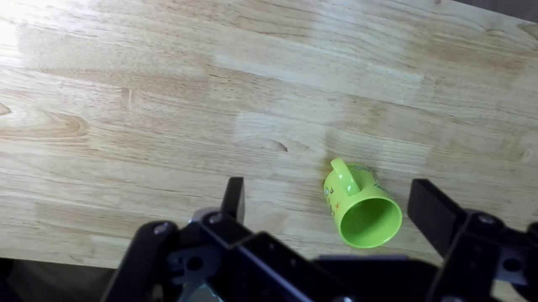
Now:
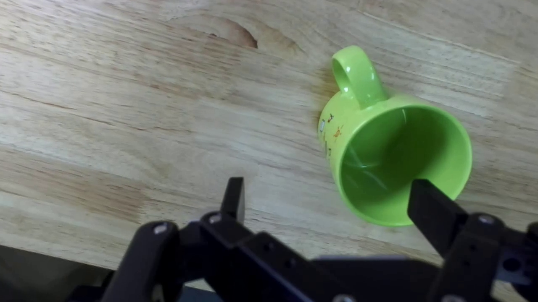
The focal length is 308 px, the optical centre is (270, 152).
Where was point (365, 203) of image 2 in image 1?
[351, 235]
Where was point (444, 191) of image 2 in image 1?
[391, 229]
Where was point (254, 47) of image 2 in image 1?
[285, 151]
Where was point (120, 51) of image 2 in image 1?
[208, 160]
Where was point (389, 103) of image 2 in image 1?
[361, 195]
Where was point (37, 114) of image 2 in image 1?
[158, 196]
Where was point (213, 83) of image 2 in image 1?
[262, 171]
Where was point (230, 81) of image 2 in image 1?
[272, 169]
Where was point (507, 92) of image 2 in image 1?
[428, 161]
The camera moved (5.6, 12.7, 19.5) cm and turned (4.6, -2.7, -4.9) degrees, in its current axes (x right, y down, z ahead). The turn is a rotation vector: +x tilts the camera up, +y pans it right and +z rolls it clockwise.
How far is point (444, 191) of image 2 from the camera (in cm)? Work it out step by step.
Match in image 1: (391, 229)
Lens distortion: small
Without the rotation = (391, 229) rotated by (-4.6, 2.7, 4.9) degrees = (403, 269)
Shift in y = 269 − 191 = 78 px
Pixels from centre = 269 − 152 = 117 px
Depth = (focal length × move down − pixels from centre × move ahead) / shift = (308 × 12.7 − 117 × 19.5) / 78 = (3911.6 − 2281.5) / 78 = 1630.1 / 78 = 20.9 cm
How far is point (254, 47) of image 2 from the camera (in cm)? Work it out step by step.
Match in image 1: (285, 151)
Lens distortion: small
Without the rotation = (285, 151) rotated by (-4.6, 2.7, 4.9) degrees = (299, 178)
Shift in y = 178 − 47 = 131 px
Pixels from centre = 178 − 152 = 26 px
Depth = (focal length × move down − pixels from centre × move ahead) / shift = (308 × 12.7 − 26 × 19.5) / 131 = (3911.6 − 507) / 131 = 3404.6 / 131 = 26.0 cm
